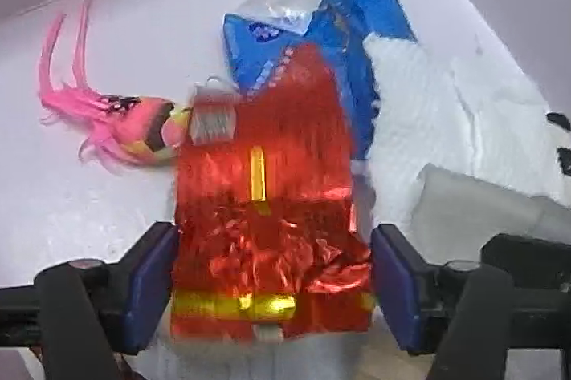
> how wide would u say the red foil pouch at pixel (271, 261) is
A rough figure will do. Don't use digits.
Two inches
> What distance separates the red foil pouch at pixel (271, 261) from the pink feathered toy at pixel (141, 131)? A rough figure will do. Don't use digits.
Six inches
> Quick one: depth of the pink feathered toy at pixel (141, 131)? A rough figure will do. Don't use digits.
Eleven inches
